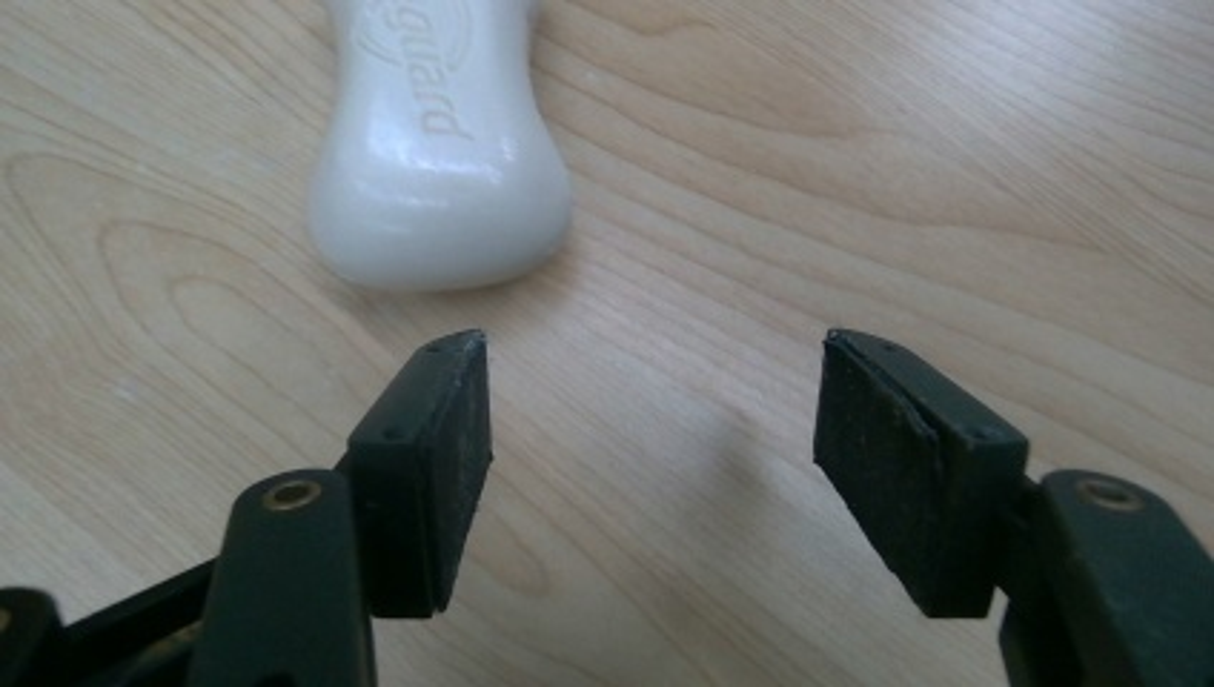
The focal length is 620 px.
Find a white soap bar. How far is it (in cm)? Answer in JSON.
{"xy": [439, 187], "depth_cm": 11.3}
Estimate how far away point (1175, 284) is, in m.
0.142
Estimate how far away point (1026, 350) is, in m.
0.136
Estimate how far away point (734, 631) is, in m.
0.119
